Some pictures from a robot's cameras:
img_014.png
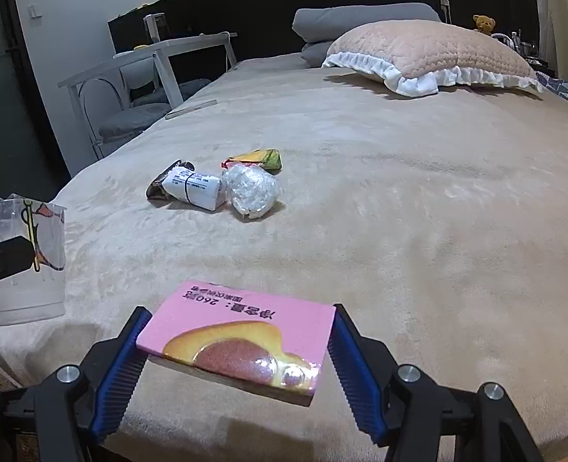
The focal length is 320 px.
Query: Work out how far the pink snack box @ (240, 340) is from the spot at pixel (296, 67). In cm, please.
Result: About 144.3 centimetres.
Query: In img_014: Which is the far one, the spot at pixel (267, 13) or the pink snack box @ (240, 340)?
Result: The spot at pixel (267, 13).
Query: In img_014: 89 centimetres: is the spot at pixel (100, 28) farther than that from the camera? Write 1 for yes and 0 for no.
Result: 1
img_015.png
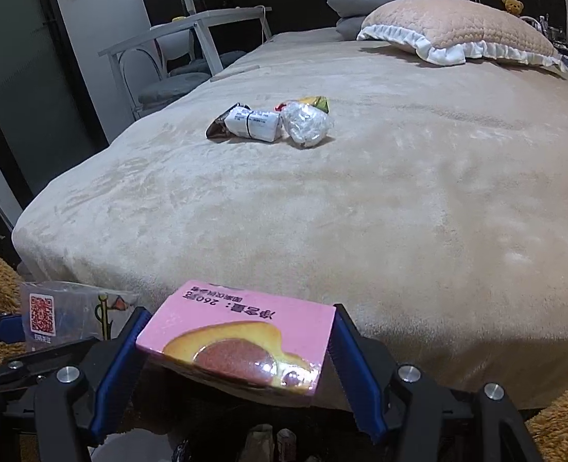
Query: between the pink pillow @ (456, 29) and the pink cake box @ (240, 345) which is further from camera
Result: The pink pillow.
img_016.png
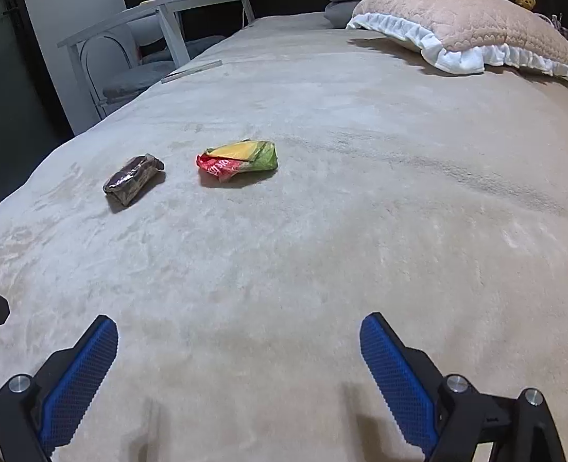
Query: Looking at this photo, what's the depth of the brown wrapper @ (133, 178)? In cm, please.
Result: About 26.8 centimetres.
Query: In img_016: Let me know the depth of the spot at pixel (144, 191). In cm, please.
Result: About 28.3 centimetres.
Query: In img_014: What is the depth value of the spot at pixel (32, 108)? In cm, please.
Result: About 120.3 centimetres.
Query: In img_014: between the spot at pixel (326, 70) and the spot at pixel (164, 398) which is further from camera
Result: The spot at pixel (326, 70).
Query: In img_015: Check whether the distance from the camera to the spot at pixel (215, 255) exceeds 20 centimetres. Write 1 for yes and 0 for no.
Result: 1
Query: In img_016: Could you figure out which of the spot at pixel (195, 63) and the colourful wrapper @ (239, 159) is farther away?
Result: The spot at pixel (195, 63).
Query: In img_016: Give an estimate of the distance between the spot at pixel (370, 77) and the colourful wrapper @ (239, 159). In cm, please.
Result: About 32.4 centimetres.
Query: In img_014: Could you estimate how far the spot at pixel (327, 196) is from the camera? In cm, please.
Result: About 33.0 centimetres.
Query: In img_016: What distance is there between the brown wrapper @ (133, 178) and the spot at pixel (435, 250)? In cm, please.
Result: About 25.9 centimetres.
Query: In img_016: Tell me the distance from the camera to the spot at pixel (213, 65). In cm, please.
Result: About 64.8 centimetres.
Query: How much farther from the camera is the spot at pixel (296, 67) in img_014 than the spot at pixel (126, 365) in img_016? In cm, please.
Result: 115.5 centimetres.
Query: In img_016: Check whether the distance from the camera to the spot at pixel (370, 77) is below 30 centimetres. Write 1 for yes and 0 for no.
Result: 0
